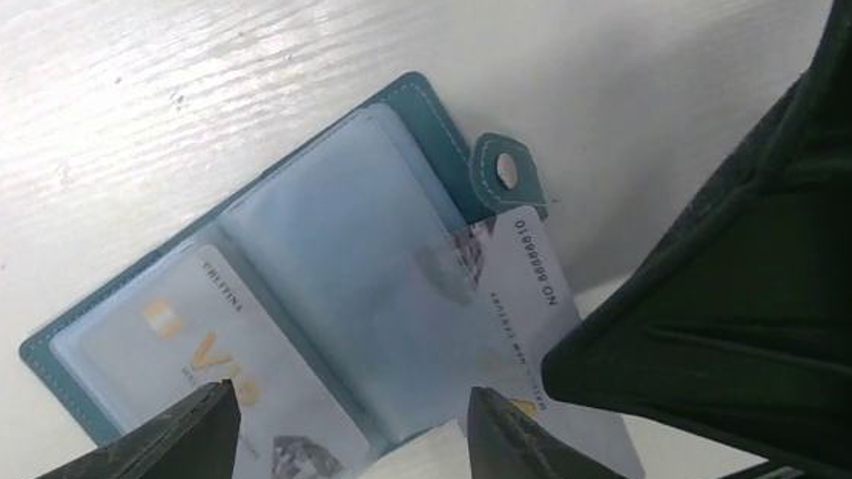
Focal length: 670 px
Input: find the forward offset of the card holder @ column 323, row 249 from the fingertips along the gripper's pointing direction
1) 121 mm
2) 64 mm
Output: 2)
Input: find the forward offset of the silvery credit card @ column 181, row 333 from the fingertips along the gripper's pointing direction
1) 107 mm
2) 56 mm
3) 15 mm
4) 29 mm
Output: 2)
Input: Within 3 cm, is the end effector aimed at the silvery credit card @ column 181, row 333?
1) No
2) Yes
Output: 1)
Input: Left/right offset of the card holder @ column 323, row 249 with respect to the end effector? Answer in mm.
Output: left 12 mm
